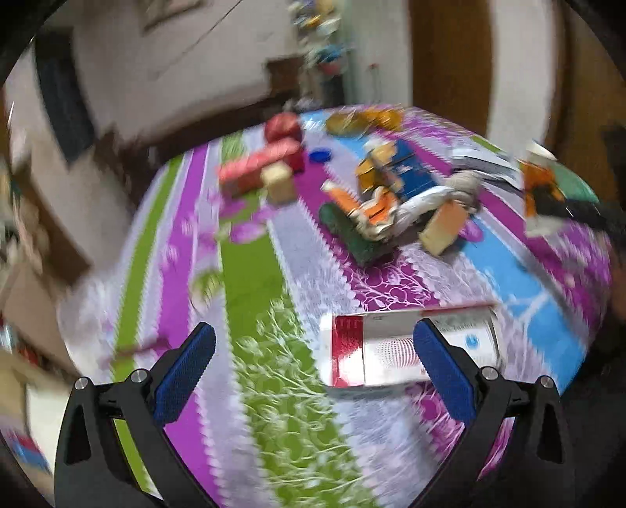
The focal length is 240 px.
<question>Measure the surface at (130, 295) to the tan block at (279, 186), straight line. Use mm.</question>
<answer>about 240 millimeters</answer>
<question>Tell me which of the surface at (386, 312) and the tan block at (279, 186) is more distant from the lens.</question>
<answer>the tan block at (279, 186)</answer>
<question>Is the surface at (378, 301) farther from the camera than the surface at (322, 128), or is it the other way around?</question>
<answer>the surface at (322, 128)</answer>
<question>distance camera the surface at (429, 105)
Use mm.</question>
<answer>about 1818 millimeters</answer>
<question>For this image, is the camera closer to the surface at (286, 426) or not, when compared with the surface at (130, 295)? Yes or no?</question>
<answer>yes</answer>
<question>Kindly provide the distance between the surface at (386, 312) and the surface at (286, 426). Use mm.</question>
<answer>about 108 millimeters</answer>
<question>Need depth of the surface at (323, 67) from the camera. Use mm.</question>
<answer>about 2394 millimeters</answer>
